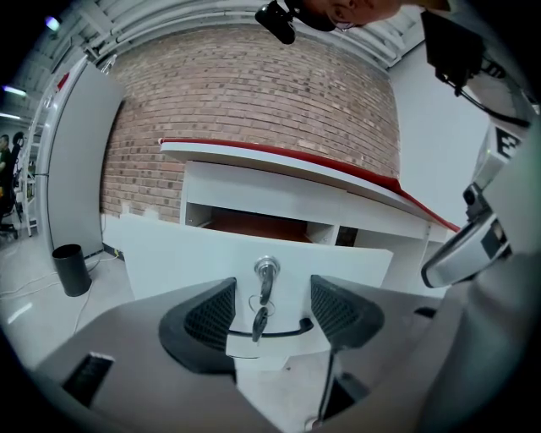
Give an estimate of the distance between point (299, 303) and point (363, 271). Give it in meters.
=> ~0.069 meters.
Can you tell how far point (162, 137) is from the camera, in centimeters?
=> ~63.7 centimeters.
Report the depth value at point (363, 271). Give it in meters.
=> ~0.105 meters.
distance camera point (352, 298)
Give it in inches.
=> ~2.1 inches.
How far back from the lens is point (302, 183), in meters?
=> ~0.230 meters.
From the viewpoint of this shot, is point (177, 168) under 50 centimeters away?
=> No.
